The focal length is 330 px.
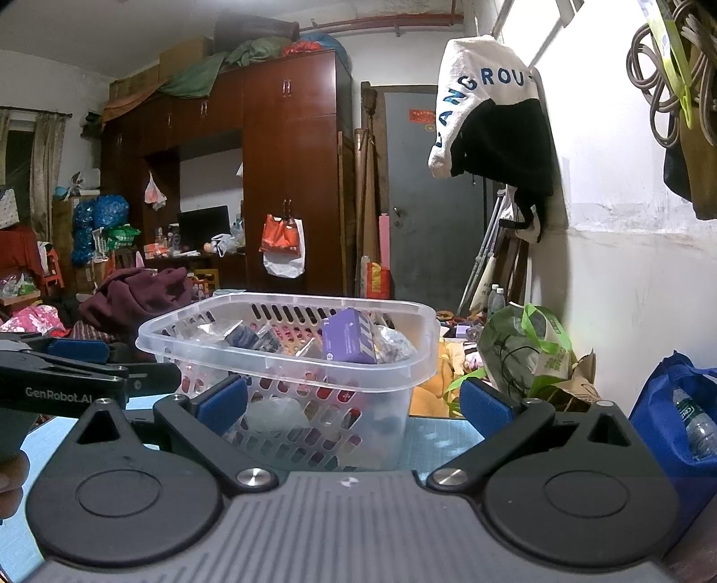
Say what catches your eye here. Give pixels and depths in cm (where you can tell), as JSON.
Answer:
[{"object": "blue bag", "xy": [681, 413]}, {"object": "dark wardrobe", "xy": [287, 180], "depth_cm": 233.0}]

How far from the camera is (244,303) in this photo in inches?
17.03

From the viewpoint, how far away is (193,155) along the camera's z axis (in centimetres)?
281.2

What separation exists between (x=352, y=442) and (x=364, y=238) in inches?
96.91

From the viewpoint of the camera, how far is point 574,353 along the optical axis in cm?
89.7

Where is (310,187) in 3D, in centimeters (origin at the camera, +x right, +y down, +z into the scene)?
(-33.2, -81.8, 231.2)

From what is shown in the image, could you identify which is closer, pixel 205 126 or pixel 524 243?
pixel 524 243

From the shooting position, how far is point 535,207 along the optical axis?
3.597 ft

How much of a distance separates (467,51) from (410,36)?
2062 mm

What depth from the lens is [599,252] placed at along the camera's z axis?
735mm

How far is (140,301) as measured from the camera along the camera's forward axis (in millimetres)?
892

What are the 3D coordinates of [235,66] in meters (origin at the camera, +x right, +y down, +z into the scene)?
(-1.024, -1.979, 2.173)

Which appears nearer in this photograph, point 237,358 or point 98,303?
point 237,358

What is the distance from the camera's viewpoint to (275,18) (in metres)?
2.211

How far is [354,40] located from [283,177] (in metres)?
1.626

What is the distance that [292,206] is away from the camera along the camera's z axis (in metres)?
2.369

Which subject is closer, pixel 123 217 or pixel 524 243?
pixel 524 243

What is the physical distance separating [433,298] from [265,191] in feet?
5.148
